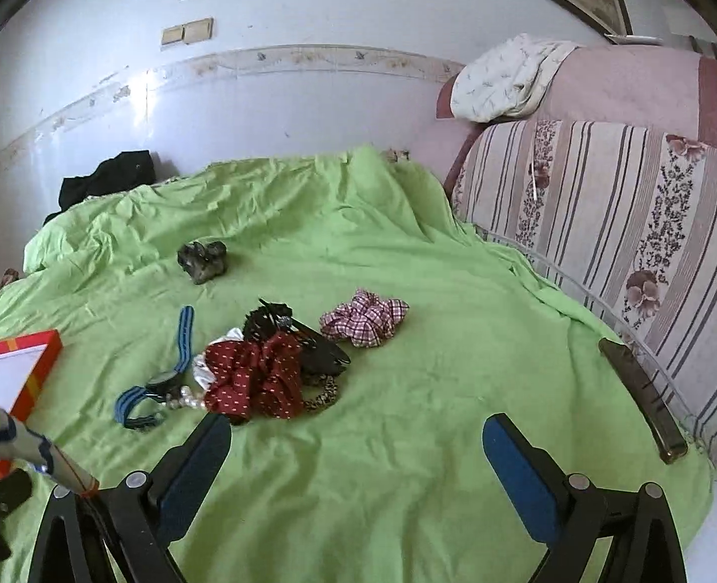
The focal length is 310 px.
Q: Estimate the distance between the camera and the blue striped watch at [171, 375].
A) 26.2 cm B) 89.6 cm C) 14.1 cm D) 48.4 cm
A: A
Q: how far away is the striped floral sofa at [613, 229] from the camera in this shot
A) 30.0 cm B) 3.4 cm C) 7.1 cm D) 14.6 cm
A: A
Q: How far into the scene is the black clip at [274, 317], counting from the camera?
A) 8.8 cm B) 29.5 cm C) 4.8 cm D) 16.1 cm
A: B
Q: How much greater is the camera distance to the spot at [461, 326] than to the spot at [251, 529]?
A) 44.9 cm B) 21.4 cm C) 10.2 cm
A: B
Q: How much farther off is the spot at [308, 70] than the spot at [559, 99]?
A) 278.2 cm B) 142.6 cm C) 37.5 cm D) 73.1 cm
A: C
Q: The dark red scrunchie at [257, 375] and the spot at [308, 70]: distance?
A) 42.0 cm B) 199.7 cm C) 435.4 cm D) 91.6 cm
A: D
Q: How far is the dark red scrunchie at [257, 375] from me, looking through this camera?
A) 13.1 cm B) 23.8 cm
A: B
